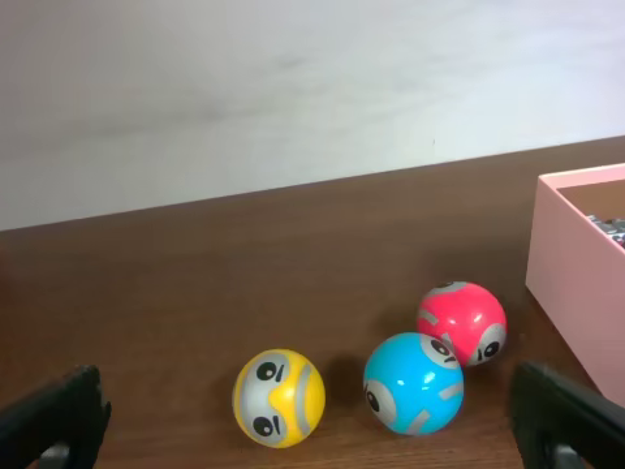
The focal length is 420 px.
**Is the box wall at (623,300) in front of the spot at pixel (171,414), as seen from the camera?**
yes

**distance from camera to the spot at pixel (361,67)? A rough figure will do. Write numbers in words.**
twenty-two inches

**I'd like the distance from the camera to the spot at pixel (520,434). A rough figure will do. Write numbers in words.**
four inches

**distance camera the spot at pixel (313,210)
A rough figure will do. Write numbers in words.**
twenty-two inches

**Give me the depth of the spot at pixel (261,55). A rough figure will do. Write numbers in words.**
twenty-two inches

**Give the depth of the spot at pixel (531,391) relative to the camera. A rough figure will do. Write numbers in words.**
three inches

